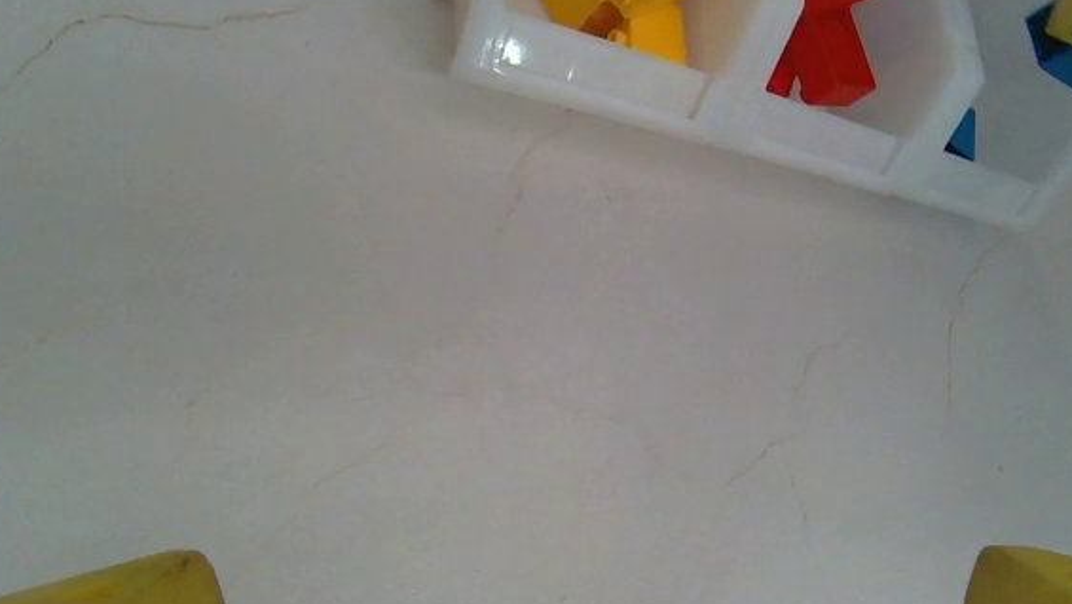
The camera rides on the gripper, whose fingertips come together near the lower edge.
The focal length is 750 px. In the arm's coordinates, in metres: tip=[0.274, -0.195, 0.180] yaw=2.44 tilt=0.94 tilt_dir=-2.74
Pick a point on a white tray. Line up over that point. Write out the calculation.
White tray: pixel (600, 84)
Spot straight below the gripper: (313, 590)
Gap right in the picture ≈ 0.080 m
Gap up in the picture ≈ 0.184 m
Picture right, in the arm's axes = (cos(yaw), sin(yaw)) = (cos(2.44), sin(2.44)) = (-0.764, 0.645)
Picture up, in the arm's axes = (-sin(yaw), cos(yaw)) = (-0.645, -0.764)
Move = gap right × picture right + gap up × picture up = 0.080 × (-0.764, 0.645) + 0.184 × (-0.645, -0.764) = (-0.180, -0.089) m
New position = tip + move = (0.274, -0.195) + (-0.180, -0.089) = (0.094, -0.284) m
Distance to move = √((-0.180)² + (-0.089)²) = 0.201 m
Lined up already (within 0.02 m)? 0.201 ≥ 0.02, so no
